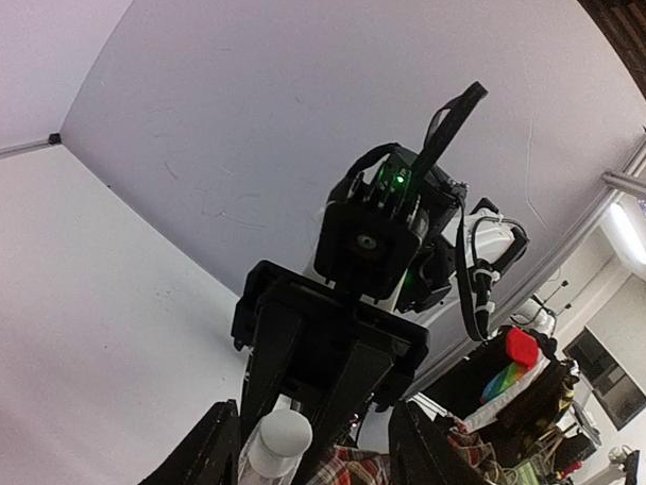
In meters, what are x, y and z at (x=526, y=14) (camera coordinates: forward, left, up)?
(0.538, -0.405, 0.446)

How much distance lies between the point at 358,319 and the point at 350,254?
53 millimetres

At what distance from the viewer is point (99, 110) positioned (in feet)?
2.132

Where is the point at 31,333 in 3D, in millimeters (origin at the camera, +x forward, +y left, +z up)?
(342, 365, -117)

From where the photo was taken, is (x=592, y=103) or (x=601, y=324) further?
(x=601, y=324)

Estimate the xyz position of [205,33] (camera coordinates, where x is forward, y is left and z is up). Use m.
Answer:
(0.595, 0.227, 0.403)

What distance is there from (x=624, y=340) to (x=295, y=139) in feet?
18.006

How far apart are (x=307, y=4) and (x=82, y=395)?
0.713 metres

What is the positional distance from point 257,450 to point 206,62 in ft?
2.275

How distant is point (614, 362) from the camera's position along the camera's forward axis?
371.3 centimetres

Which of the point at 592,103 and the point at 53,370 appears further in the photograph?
the point at 592,103

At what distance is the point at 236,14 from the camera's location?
581 mm

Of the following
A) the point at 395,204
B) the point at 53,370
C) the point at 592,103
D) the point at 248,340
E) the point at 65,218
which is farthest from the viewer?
the point at 592,103

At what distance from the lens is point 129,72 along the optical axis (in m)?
0.623

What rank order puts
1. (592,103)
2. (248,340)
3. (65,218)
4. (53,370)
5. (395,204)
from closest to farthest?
1. (395,204)
2. (248,340)
3. (53,370)
4. (65,218)
5. (592,103)

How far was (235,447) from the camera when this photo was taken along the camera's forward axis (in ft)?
0.287

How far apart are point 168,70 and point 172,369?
555mm

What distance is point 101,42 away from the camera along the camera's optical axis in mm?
583

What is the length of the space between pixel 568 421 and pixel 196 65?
2.739 meters

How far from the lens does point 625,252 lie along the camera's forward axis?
3774mm

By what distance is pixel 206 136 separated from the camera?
66.7 cm

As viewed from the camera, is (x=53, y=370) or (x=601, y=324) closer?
(x=53, y=370)

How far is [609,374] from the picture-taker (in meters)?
3.685
